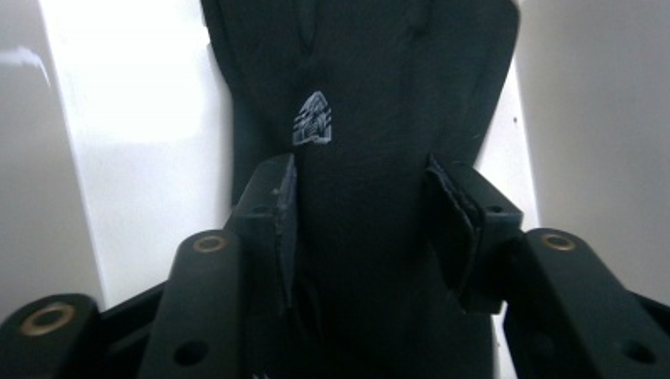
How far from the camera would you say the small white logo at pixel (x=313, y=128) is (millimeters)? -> It's 112 millimeters away.
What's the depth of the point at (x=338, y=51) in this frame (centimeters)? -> Its depth is about 11.6 centimeters.
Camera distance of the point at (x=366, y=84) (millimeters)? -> That's 116 millimeters.
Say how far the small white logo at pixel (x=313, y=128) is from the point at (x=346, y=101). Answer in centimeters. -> roughly 1.4 centimeters
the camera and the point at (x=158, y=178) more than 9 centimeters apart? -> Yes.
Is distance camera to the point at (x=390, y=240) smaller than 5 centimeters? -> No.
